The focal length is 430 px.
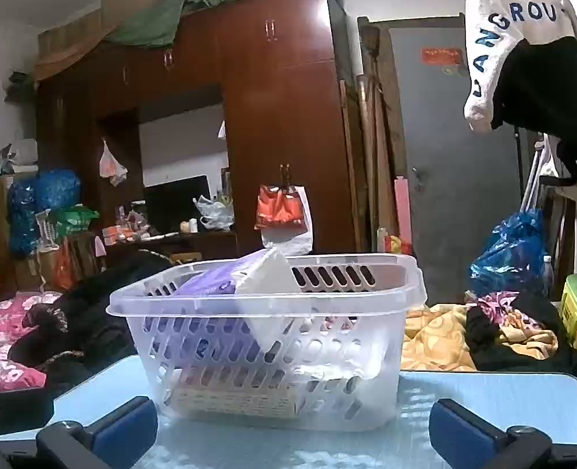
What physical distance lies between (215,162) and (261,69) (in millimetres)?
954

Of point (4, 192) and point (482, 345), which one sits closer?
point (482, 345)

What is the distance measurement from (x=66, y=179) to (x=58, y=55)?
46.75 inches

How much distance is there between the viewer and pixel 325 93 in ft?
8.241

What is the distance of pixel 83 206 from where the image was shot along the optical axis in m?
3.182

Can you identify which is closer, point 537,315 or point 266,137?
point 537,315

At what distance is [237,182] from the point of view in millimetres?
2777

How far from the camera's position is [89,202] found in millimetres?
3204

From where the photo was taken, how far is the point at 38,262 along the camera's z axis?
287.8 centimetres

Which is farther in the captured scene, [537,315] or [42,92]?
[42,92]

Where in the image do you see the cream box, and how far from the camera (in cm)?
[237,402], 36.6 cm

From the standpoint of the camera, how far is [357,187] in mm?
2638

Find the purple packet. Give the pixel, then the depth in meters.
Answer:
[208, 284], 0.380 meters

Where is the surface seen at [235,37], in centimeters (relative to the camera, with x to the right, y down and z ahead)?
(-35.1, -132.8, 264.0)

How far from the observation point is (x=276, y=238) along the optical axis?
104.98 inches

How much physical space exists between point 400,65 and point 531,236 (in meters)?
1.549

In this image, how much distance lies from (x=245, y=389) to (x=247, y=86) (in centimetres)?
256.3

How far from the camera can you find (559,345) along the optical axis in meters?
0.978

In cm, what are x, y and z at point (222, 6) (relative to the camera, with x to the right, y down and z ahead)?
(-44.8, -159.0, 263.7)

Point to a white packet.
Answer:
[268, 284]
